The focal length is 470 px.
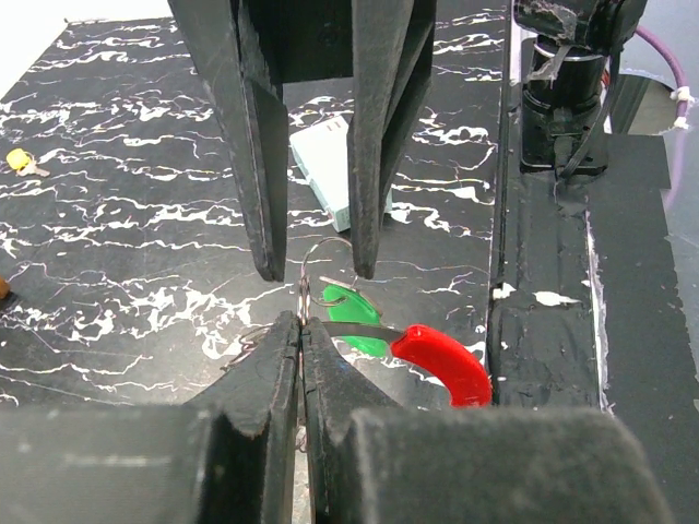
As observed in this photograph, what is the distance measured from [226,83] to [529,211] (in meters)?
0.350

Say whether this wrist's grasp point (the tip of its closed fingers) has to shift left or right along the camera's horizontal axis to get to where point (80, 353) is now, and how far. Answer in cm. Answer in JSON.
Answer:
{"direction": "left", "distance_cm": 21.5}

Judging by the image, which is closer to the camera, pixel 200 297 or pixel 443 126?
pixel 200 297

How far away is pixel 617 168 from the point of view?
1.398 feet

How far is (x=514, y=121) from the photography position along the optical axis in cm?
47.9

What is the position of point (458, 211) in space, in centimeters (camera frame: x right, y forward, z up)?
(9.4, 42.2, 4.4)

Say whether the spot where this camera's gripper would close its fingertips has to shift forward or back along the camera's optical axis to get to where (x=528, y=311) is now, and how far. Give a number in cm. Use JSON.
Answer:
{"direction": "forward", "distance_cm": 21.3}

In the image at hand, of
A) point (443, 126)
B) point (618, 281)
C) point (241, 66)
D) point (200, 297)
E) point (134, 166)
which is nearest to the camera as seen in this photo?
point (241, 66)

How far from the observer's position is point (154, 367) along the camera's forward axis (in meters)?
0.368

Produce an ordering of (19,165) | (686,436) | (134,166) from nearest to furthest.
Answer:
(686,436), (134,166), (19,165)

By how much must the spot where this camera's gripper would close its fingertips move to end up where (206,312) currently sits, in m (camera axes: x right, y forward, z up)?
(-0.105, 0.244, -0.024)

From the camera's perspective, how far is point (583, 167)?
1.394ft

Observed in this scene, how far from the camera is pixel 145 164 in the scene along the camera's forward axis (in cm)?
52.0

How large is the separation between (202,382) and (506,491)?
357 millimetres

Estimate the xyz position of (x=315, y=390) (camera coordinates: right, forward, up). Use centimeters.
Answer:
(-0.6, 8.5, -2.3)

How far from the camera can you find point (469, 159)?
0.456 meters

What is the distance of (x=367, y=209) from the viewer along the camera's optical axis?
125 mm

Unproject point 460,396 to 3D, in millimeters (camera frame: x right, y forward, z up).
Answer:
(42, 184, -52)

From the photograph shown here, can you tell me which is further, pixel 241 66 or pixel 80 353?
pixel 80 353

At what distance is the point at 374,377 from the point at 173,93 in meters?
0.466

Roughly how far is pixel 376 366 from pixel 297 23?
25.3cm

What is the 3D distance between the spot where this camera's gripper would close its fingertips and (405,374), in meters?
0.210

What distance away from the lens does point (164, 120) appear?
56.3cm

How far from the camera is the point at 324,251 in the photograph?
0.414 meters

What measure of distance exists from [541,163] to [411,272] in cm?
16.2

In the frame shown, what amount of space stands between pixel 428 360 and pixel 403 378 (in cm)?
17.6
